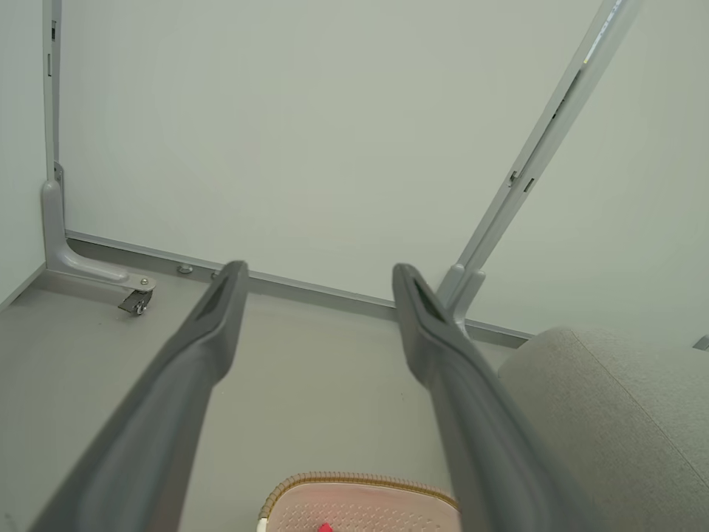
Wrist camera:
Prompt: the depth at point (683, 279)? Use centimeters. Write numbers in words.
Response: One hundred fifteen centimetres

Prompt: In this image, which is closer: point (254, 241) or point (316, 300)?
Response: Point (254, 241)

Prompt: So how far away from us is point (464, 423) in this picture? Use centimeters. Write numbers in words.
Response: Seven centimetres

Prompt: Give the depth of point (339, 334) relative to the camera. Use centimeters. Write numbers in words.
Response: Ninety-three centimetres

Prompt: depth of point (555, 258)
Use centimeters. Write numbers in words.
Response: One hundred two centimetres

